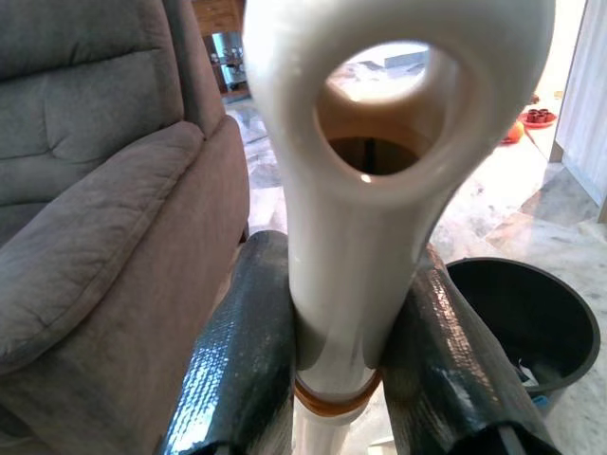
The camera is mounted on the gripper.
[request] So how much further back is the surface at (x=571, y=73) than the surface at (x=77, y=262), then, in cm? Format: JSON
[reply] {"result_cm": 70.6}
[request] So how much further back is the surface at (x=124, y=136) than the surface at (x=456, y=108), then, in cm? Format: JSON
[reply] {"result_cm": 86.2}
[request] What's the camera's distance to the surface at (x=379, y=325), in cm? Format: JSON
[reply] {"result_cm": 6.9}
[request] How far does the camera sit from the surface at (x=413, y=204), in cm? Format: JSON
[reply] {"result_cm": 6.5}
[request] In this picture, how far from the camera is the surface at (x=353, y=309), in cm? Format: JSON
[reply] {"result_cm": 6.5}
